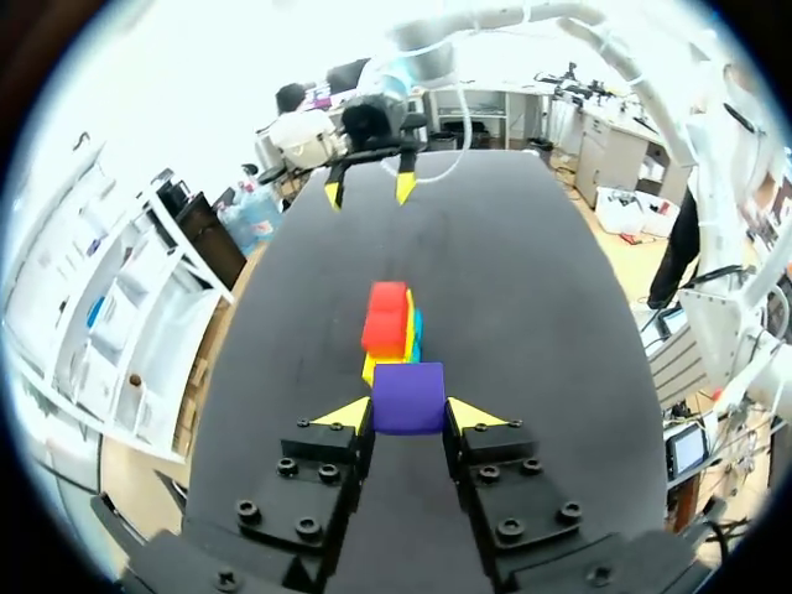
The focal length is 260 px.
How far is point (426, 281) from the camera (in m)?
0.39
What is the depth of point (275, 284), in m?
0.44
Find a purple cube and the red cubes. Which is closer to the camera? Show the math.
Purple cube: at (408, 396), depth: about 10.7 cm
Red cubes: at (387, 318), depth: about 21.4 cm
Depths: 10.7 < 21.4
Answer: purple cube
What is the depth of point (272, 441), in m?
0.27
